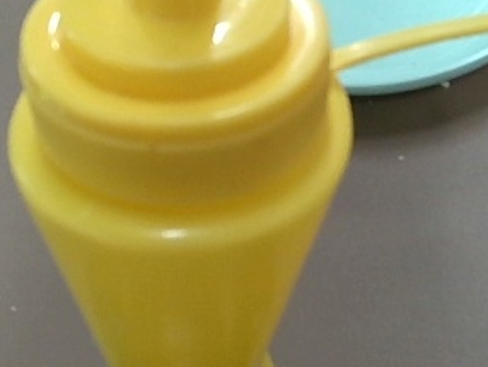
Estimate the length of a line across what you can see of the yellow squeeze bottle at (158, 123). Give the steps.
Actual size ≈ 4.1 cm
Edges: (20, 74), (335, 186)
Apparent size = √((335 − 20)² + (186 − 74)²) = 334 px
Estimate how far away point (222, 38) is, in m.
0.073
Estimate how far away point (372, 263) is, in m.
0.262
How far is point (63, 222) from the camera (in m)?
0.078
